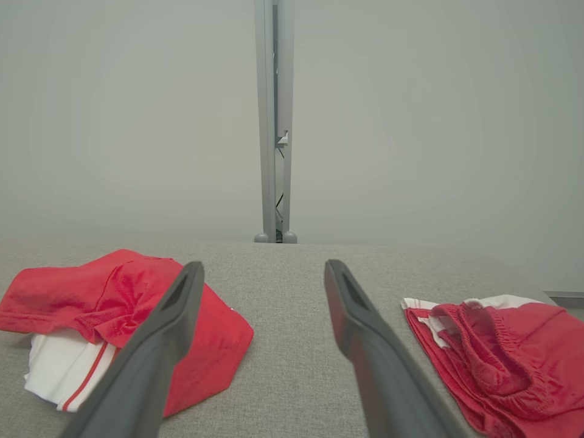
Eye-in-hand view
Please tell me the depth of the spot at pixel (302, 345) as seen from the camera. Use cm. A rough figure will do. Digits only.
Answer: 29
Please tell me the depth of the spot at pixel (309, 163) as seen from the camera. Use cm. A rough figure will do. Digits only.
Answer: 74
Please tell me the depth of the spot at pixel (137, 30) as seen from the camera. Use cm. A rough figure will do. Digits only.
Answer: 61
